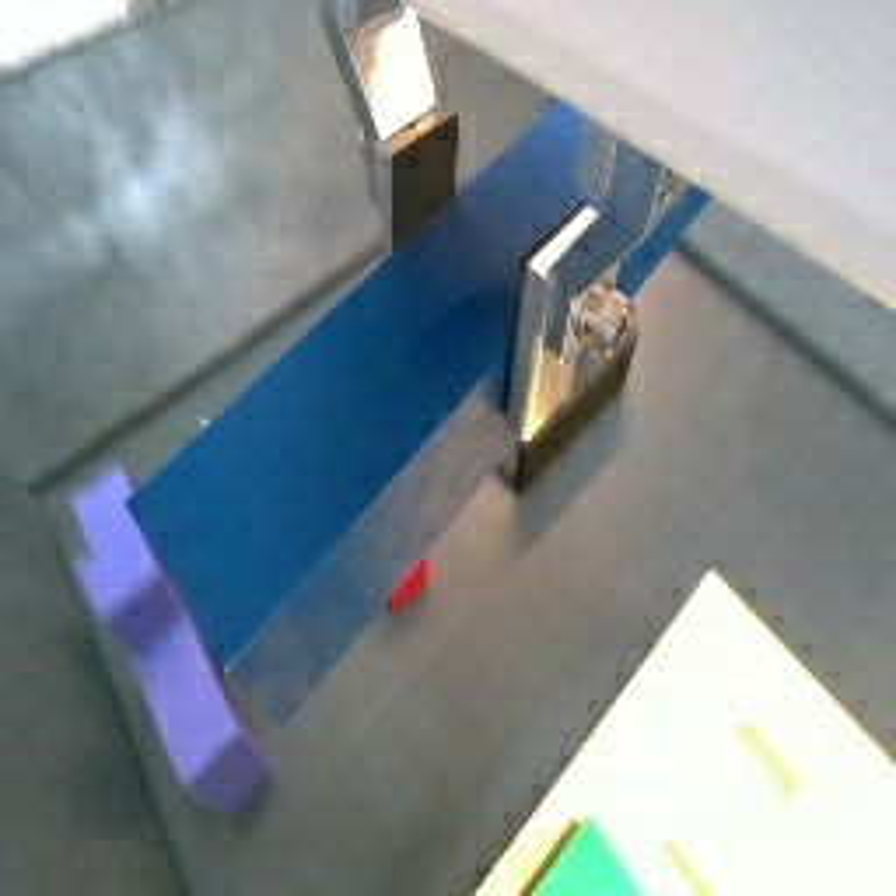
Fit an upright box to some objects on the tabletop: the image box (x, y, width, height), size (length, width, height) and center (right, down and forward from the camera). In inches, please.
- purple block: [74, 469, 196, 347]; [6.3, 1.3, 3.9]; [-6.4, 3.0, 12.0] in

